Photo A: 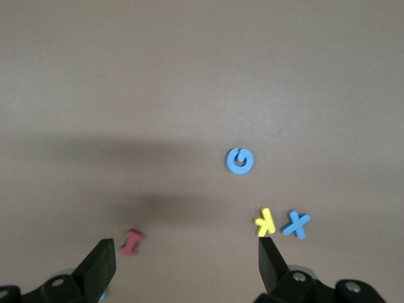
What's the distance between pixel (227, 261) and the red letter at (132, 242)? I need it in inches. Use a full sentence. Taking depth into account, pixel (227, 261) and the red letter at (132, 242) are 4.8 inches apart.
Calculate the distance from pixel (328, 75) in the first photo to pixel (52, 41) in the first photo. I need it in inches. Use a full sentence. Pixel (328, 75) in the first photo and pixel (52, 41) in the first photo are 12.9 inches apart.
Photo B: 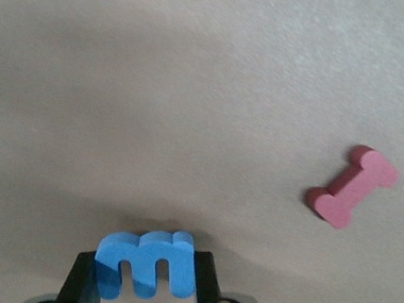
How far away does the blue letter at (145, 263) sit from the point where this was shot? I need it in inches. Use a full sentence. The camera is separated from the blue letter at (145, 263) by 5.8 inches.
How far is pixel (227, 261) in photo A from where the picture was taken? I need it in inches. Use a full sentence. The distance between the camera and pixel (227, 261) in photo A comes out to 12.2 inches.
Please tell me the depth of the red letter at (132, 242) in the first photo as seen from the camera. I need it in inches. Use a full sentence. The red letter at (132, 242) in the first photo lies at roughly 11.6 inches from the camera.
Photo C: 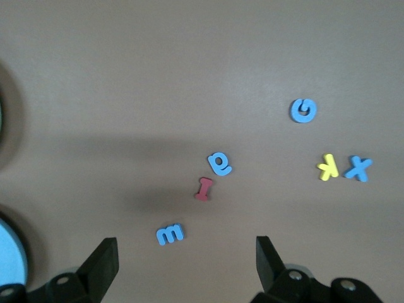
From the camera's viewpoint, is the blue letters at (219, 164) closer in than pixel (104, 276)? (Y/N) N
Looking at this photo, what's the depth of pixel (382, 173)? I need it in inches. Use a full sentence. The range from the camera to pixel (382, 173) is 12.9 inches.
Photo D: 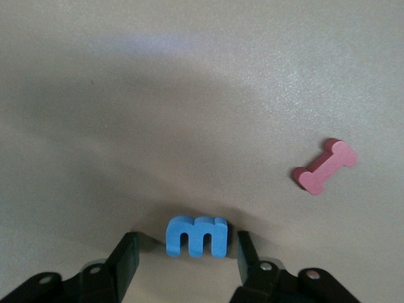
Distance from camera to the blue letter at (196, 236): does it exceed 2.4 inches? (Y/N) Y
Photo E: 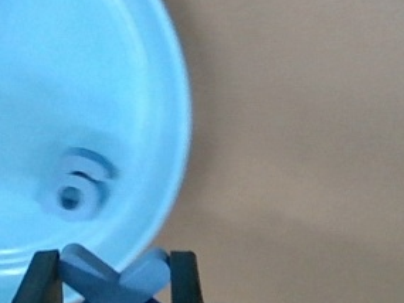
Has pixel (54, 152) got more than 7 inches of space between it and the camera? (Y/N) Y
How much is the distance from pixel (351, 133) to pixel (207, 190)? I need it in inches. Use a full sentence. In the real scene, pixel (351, 133) and pixel (207, 190) are separated by 2.6 inches, point to point.
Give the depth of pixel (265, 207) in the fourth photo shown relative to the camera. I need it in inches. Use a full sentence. From the look of it, pixel (265, 207) in the fourth photo shown is 5.7 inches from the camera.
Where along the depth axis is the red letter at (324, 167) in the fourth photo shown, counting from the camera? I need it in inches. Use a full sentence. The red letter at (324, 167) in the fourth photo shown sits 5.2 inches from the camera.
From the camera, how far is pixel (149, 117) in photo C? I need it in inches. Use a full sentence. The camera sees pixel (149, 117) in photo C at a depth of 13.2 inches.
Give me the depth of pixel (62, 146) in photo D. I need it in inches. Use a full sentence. The camera is separated from pixel (62, 146) in photo D by 5.4 inches.
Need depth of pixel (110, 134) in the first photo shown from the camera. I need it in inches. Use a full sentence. The range from the camera to pixel (110, 134) in the first photo shown is 11.5 inches.
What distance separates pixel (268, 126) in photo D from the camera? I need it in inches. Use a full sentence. The distance from the camera to pixel (268, 126) in photo D is 5.2 inches.
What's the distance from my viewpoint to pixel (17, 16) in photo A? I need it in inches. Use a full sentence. The image puts pixel (17, 16) in photo A at a depth of 11.0 inches.
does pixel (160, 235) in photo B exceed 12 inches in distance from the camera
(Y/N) N
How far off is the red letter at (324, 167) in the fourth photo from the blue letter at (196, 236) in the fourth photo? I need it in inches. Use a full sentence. The real-world distance between the blue letter at (196, 236) in the fourth photo and the red letter at (324, 167) in the fourth photo is approximately 3.2 inches.
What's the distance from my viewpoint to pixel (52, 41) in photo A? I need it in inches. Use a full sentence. Pixel (52, 41) in photo A has a depth from the camera of 11.1 inches.
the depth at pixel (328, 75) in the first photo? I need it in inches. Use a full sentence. The distance between the lens and pixel (328, 75) in the first photo is 11.6 inches.
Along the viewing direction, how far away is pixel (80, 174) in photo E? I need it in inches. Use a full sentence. The depth at pixel (80, 174) in photo E is 9.1 inches.
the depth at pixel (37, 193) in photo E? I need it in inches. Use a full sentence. The camera is separated from pixel (37, 193) in photo E by 9.5 inches.
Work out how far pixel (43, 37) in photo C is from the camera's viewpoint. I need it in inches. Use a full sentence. The depth at pixel (43, 37) in photo C is 13.0 inches.
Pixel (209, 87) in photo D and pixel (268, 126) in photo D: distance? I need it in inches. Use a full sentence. The distance separating pixel (209, 87) in photo D and pixel (268, 126) in photo D is roughly 1.5 inches.
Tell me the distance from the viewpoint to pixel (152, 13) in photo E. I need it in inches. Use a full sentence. From the lens, pixel (152, 13) in photo E is about 7.5 inches away.
